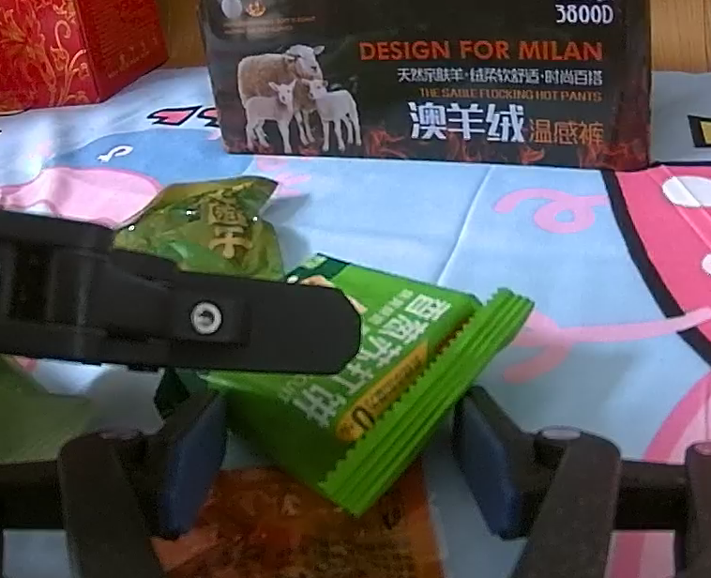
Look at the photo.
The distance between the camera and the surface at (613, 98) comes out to 254 millimetres.
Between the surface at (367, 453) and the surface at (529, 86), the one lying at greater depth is the surface at (529, 86).
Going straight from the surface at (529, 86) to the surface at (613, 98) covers 34 millimetres.
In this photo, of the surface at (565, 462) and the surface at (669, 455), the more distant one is the surface at (669, 455).
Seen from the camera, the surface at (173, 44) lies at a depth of 535 millimetres.
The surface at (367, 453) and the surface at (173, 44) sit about 486 millimetres from each other.
